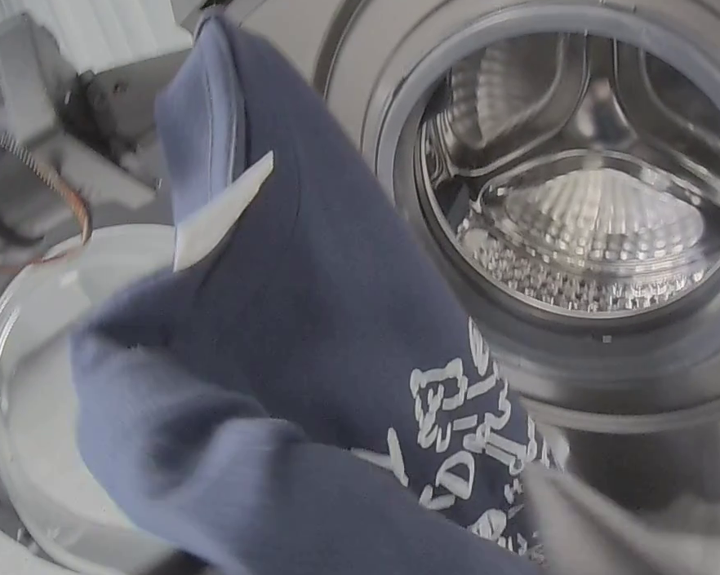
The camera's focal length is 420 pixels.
Under 300 mm from the camera, the spot at pixel 622,52?
Options: No | Yes
No
distance from camera to the spot at pixel 704,466?
Options: 165 mm | 84 mm | 325 mm
325 mm
how far between the spot at pixel 622,52 and the spot at pixel 599,422
Options: 2502 mm | 1377 mm | 758 mm | 417 mm
417 mm
